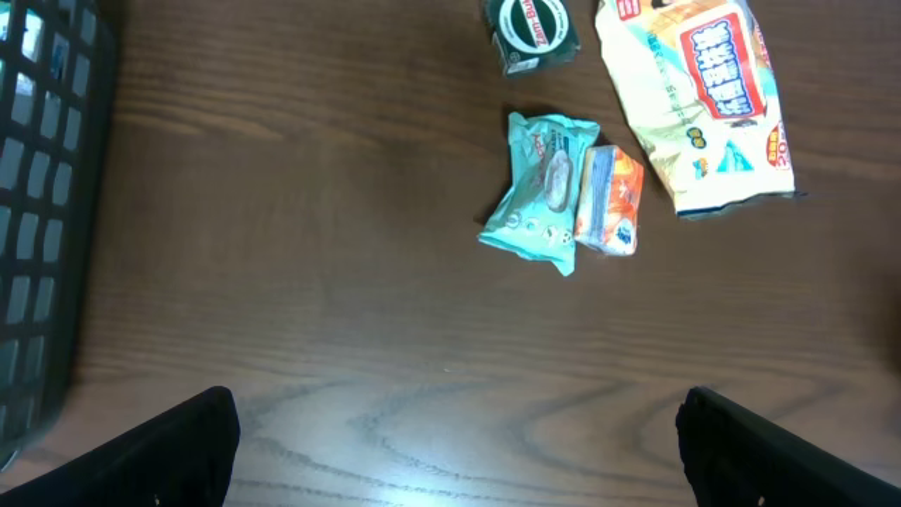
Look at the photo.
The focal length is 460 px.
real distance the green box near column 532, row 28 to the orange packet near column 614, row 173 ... 133 millimeters.
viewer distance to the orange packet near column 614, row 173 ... 330 millimeters.
